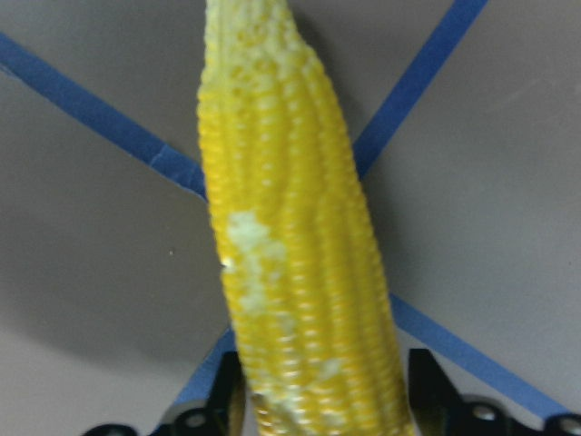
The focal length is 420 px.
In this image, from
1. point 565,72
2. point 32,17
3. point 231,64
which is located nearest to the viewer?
point 231,64

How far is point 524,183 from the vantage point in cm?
16.9

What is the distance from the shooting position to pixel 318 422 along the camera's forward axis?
12.3 cm

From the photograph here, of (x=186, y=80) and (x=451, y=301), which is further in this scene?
(x=451, y=301)

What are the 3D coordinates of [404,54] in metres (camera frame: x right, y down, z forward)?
(0.041, -0.060, 0.153)

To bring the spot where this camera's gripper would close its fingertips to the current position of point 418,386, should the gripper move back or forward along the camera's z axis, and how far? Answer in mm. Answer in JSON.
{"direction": "back", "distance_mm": 21}

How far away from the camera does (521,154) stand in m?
0.167

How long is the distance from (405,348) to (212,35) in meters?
0.141

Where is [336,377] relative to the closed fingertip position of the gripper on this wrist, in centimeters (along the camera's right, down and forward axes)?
(0.0, -1.2, -3.9)

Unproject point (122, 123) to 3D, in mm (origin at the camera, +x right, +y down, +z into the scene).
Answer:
(-60, -34, 148)

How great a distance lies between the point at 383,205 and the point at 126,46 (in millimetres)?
108

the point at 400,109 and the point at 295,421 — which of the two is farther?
the point at 400,109

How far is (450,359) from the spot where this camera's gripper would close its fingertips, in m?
0.060

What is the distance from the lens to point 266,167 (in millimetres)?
113

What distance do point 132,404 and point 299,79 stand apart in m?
0.142

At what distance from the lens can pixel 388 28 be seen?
0.151m

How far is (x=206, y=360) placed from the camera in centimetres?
17.0

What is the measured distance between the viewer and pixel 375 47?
0.498 feet

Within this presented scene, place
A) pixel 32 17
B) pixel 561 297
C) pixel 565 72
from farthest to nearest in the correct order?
pixel 561 297, pixel 565 72, pixel 32 17

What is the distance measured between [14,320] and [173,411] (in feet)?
0.279

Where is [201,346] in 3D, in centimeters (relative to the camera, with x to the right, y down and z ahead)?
(-3.6, 5.1, 16.8)

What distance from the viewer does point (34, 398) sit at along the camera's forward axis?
165 millimetres

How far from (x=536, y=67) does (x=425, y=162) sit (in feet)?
0.181

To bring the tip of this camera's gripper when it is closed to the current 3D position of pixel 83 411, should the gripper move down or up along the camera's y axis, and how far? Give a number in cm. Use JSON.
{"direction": "down", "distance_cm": 2.0}

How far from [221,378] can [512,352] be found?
0.429ft

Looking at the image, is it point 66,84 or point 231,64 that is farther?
point 66,84

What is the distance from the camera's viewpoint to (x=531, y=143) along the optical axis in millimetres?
166
